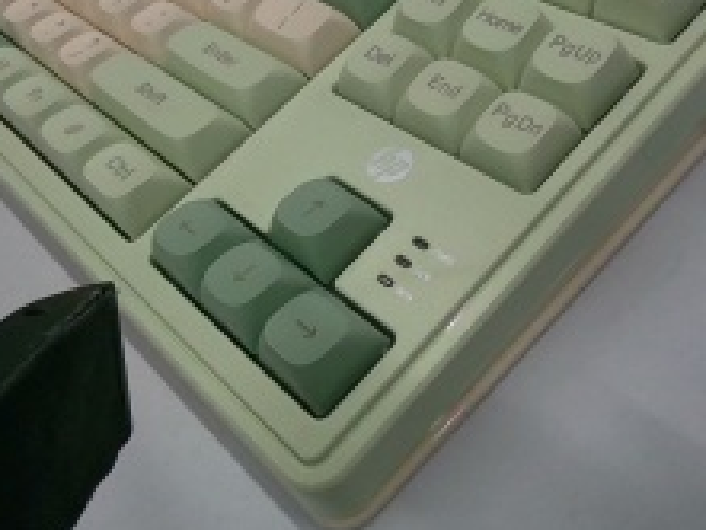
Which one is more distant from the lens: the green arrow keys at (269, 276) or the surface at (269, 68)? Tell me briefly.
Looks like the surface at (269, 68).
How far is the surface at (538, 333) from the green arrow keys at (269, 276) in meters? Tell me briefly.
Roughly 0.054 m.
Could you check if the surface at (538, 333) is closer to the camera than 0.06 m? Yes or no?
No.
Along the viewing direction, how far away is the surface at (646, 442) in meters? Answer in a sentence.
The depth is 0.124 m.
